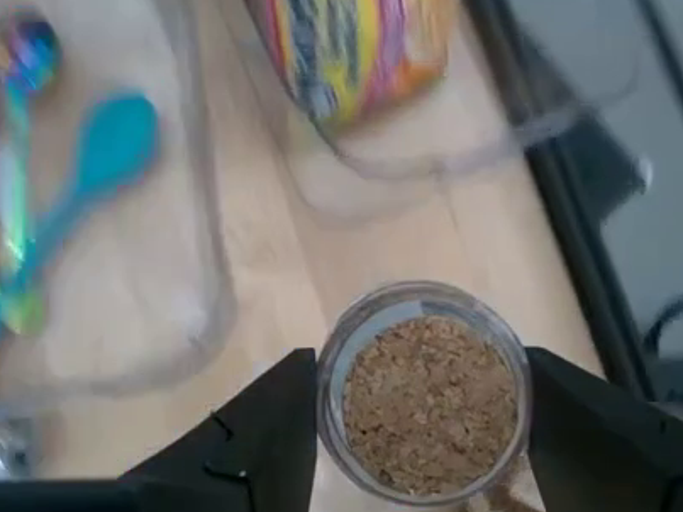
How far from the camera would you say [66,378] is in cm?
28.0

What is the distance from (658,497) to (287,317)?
0.863 ft

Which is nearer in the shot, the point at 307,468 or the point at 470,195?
the point at 307,468

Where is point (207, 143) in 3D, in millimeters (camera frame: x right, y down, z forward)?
(-79, -67, 330)

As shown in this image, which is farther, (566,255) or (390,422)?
(566,255)

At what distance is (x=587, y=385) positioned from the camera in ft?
0.273

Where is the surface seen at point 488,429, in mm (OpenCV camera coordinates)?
(24, 29, 88)

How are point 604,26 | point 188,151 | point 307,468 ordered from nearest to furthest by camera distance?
point 307,468 < point 188,151 < point 604,26

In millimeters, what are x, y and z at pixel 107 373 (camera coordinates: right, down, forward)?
(-121, 61, 285)

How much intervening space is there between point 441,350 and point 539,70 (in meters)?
0.360

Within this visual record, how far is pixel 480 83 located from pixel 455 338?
332 millimetres

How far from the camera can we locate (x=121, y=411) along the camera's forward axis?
28.1 centimetres

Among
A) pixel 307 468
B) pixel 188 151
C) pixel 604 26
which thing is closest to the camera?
pixel 307 468

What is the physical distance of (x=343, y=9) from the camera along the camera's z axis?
0.266m

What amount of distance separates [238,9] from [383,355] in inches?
12.65

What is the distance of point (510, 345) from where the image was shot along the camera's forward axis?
0.298ft

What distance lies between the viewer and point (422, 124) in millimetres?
366

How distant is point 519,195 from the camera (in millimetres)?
367

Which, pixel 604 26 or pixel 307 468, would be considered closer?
pixel 307 468

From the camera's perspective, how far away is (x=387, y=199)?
0.346 meters

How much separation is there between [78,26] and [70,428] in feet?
0.754

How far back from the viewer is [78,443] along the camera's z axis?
0.896 ft
